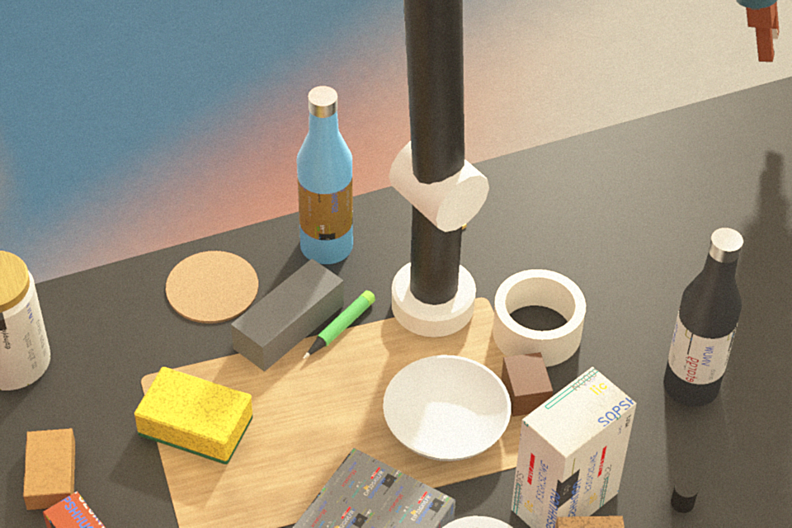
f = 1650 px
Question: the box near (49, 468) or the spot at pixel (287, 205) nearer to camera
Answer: That's the box near (49, 468).

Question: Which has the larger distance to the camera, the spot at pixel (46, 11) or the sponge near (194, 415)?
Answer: Probably the spot at pixel (46, 11).

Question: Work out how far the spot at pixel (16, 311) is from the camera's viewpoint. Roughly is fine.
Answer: The depth is 1.7 metres.

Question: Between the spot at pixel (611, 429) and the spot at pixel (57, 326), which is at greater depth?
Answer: The spot at pixel (57, 326) is farther.

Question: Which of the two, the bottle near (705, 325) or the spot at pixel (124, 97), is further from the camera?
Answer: The spot at pixel (124, 97) lies farther out.

